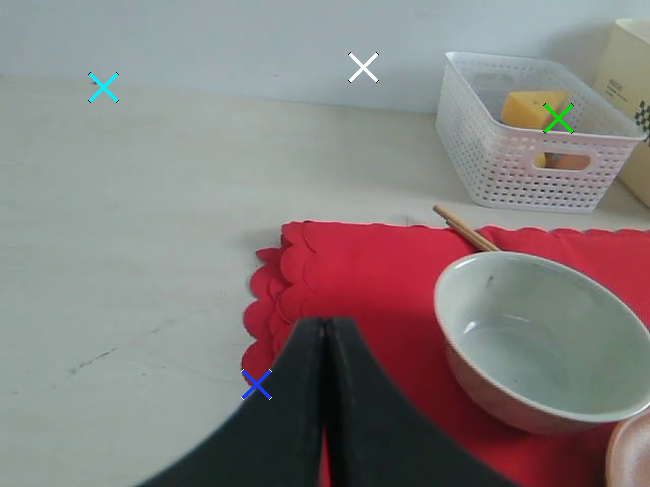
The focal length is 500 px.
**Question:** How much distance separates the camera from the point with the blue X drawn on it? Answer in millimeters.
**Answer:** Close to 307 millimeters.

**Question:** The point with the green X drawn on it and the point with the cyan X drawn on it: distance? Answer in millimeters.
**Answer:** It's about 553 millimeters.

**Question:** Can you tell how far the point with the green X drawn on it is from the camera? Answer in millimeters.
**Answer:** Roughly 581 millimeters.

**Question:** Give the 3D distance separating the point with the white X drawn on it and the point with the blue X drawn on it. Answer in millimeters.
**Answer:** roughly 454 millimeters

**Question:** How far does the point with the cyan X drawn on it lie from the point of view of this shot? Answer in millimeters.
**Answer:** About 635 millimeters from the camera.

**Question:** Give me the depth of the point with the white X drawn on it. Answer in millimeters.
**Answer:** 638 millimeters.

